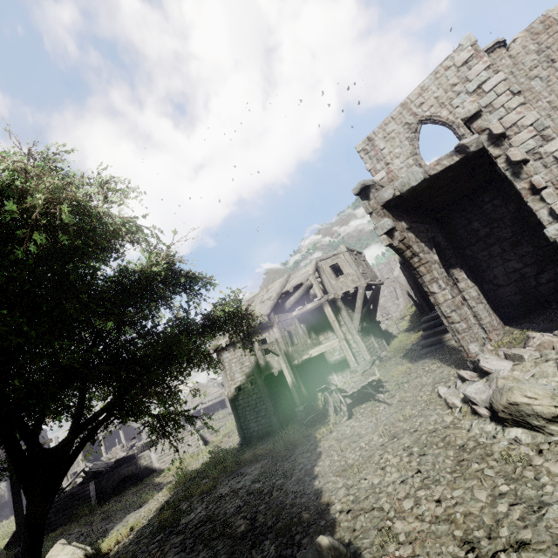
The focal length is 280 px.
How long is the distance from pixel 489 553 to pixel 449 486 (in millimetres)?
1409

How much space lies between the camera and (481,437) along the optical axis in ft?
18.5

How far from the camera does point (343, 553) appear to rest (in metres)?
3.85

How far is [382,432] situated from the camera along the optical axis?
806cm

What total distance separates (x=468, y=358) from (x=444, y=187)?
567 centimetres

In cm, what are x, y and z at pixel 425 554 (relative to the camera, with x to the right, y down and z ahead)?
(206, 389, 393)

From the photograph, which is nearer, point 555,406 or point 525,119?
point 555,406

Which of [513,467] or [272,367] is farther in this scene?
[272,367]

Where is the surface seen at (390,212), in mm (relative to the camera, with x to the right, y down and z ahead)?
(3614, -2168, 9070)

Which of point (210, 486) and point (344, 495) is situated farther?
point (210, 486)

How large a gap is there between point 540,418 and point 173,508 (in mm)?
13024

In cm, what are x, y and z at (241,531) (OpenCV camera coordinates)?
(-94, 638, 705)

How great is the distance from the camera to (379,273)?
2271 inches

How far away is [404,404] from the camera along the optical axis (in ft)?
30.2

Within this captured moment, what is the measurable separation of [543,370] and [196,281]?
8.30 m

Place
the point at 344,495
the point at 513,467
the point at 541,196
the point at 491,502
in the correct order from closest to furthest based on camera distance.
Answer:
the point at 491,502 → the point at 513,467 → the point at 344,495 → the point at 541,196

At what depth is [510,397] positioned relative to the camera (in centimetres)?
484

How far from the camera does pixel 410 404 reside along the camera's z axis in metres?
9.00

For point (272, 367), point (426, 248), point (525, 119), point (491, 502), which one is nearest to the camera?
point (491, 502)

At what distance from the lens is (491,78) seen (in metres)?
11.0

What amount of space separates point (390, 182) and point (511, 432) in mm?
11920

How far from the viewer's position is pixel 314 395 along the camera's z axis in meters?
20.0

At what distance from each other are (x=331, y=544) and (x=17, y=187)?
6.78m
